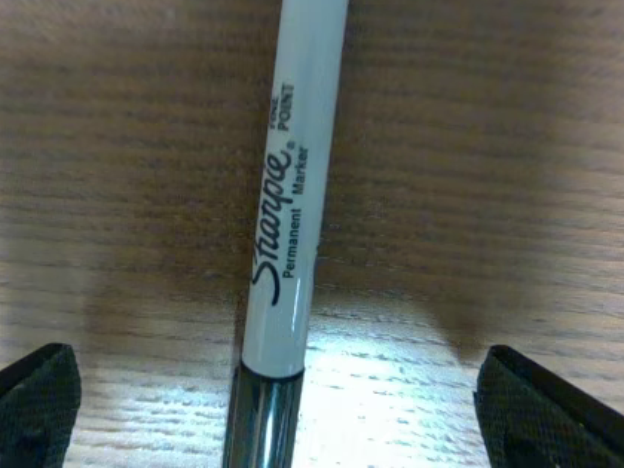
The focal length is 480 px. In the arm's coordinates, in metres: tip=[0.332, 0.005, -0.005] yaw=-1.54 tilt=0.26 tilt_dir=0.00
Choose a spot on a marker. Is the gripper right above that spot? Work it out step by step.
Marker: at (268, 378)
Spot straight below the gripper: (269, 372)
Error right in the image ≈ 0.000 m
Error up in the image ≈ 0.002 m
Image right, in the arm's axes = (cos(yaw), sin(yaw)) = (cos(-1.54), sin(-1.54)) = (0.031, -1.000)
Image up, in the arm's axes = (-sin(yaw), cos(yaw)) = (1.000, 0.031)
Move = error right × image right + error up × image up = 0.000 × (0.031, -1.000) + 0.002 × (1.000, 0.031) = (0.002, 0.000) m
New position = tip + move = (0.332, 0.005) + (0.002, 0.000) = (0.334, 0.005) m
Distance to move = √(0.002² + 0.000²) = 0.002 m
Lined up (within 0.02 m)? 0.002 < 0.02, so yes
